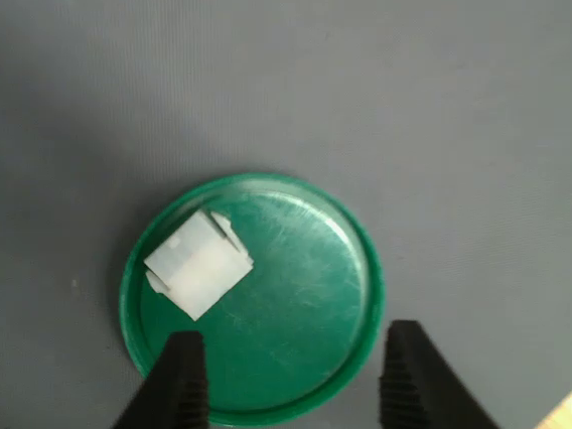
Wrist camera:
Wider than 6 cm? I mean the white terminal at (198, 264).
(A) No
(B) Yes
A
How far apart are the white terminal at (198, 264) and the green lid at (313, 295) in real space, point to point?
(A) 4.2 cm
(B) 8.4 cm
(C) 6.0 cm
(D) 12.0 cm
A
